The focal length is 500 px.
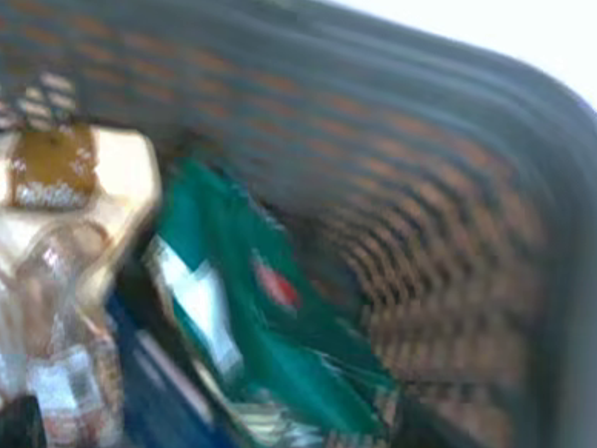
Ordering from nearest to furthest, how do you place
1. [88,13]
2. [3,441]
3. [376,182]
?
[3,441] < [88,13] < [376,182]

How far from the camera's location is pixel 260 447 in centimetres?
37.2

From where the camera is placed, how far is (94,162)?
0.332 m

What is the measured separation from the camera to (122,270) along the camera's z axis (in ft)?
1.138

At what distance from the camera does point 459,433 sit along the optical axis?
0.080 meters

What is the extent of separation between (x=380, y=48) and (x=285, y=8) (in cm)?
4.6

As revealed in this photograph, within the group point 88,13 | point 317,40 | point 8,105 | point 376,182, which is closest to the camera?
point 317,40

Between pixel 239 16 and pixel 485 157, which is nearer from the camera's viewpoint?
pixel 239 16

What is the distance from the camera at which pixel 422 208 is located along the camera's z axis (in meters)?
0.325

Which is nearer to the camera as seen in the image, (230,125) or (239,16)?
(239,16)

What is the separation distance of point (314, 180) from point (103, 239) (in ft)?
0.485

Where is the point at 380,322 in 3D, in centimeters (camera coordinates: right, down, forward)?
(6.1, 7.5, 39.1)

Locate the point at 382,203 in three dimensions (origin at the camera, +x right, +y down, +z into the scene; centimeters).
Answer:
(5.4, -1.3, 34.3)

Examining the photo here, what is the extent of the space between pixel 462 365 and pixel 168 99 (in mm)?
224

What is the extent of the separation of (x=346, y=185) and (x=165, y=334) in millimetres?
165

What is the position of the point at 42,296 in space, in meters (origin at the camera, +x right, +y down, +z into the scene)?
(-0.171, 0.049, 0.312)

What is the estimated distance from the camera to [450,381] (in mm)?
278

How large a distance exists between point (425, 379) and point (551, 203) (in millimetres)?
122

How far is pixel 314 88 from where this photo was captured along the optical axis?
256 millimetres

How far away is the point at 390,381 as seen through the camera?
0.329 meters

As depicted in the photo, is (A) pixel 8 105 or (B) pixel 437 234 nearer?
(B) pixel 437 234

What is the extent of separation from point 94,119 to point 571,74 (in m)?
0.429

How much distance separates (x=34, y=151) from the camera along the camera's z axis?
1.102 feet
